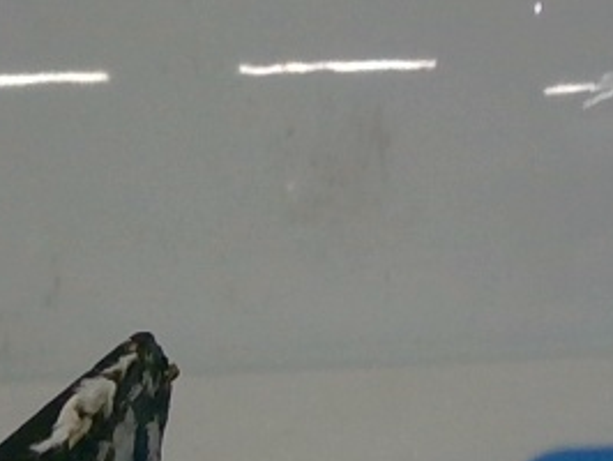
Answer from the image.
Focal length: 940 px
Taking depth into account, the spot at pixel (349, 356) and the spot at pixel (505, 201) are 7.0 inches apart.
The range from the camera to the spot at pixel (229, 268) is 30.3 inches.
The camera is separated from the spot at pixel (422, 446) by 25.3 inches.
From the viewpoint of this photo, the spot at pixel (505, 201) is 28.7 inches away.
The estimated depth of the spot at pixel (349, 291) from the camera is 29.8 inches.
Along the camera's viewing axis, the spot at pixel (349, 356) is 30.0 inches out.
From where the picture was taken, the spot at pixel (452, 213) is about 29.0 inches away.
